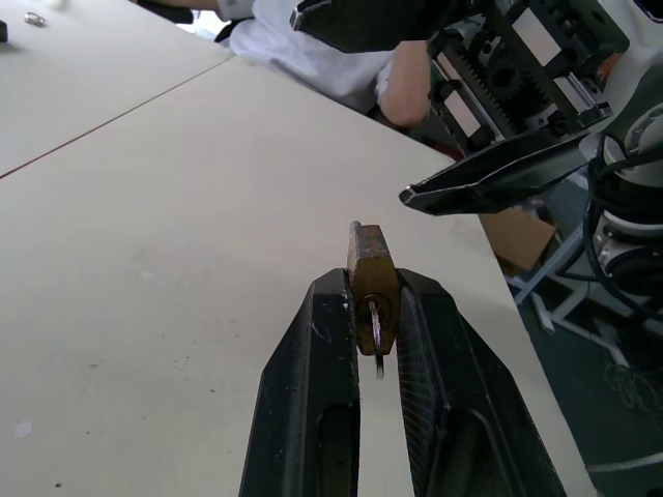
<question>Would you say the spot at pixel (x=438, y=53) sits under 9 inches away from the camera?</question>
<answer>Yes.</answer>
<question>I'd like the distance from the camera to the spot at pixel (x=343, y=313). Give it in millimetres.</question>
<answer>75 millimetres.</answer>
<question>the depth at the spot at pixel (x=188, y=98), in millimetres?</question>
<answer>414 millimetres.</answer>
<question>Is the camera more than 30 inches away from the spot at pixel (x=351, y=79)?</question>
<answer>Yes.</answer>
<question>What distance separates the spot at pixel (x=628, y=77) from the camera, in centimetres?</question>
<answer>13.6 centimetres.</answer>
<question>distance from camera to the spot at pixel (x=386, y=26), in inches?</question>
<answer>5.0 inches.</answer>
